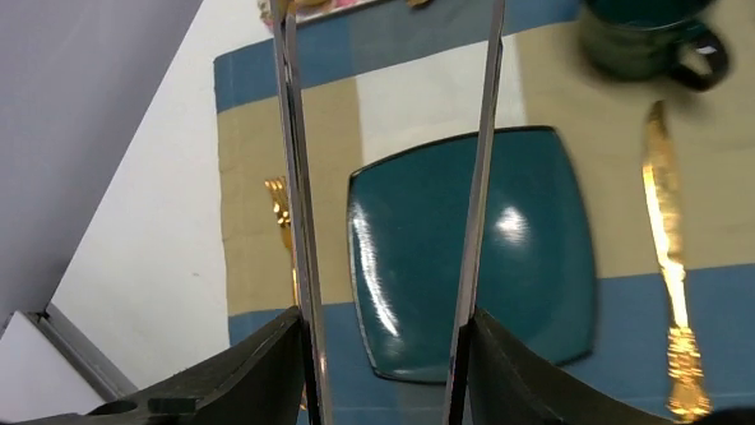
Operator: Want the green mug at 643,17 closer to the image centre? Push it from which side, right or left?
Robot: Right
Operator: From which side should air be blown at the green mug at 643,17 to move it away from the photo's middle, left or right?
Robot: Left
